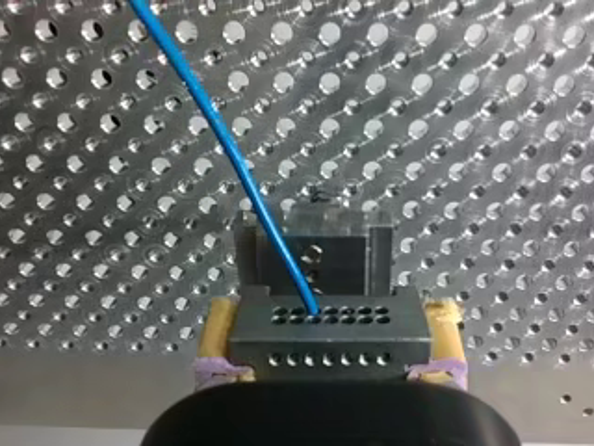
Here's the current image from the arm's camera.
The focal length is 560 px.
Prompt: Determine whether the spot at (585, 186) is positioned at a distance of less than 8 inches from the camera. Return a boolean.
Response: false

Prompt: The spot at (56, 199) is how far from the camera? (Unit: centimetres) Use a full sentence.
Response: The spot at (56, 199) appears at a camera distance of 28.0 centimetres.

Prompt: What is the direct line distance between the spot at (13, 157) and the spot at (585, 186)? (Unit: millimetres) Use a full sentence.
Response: The estimated distance from the spot at (585, 186) to the spot at (13, 157) is 267 millimetres.

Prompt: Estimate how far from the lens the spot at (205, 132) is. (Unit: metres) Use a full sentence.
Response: The spot at (205, 132) sits 0.257 metres from the camera.

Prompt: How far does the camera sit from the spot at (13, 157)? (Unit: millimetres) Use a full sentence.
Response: The distance between the lens and the spot at (13, 157) is 271 millimetres.

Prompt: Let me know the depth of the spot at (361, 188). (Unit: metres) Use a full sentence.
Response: From the lens, the spot at (361, 188) is about 0.264 metres away.

